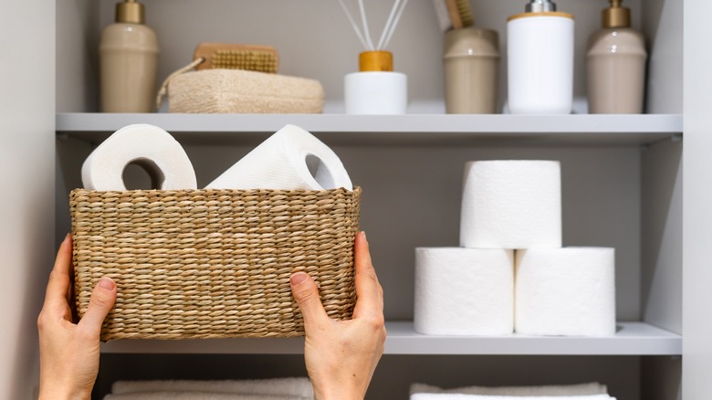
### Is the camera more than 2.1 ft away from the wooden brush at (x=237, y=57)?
Yes.

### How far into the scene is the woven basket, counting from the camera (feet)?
3.6

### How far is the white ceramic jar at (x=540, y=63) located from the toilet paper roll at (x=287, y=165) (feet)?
1.1

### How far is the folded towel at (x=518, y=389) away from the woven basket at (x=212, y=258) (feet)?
1.3

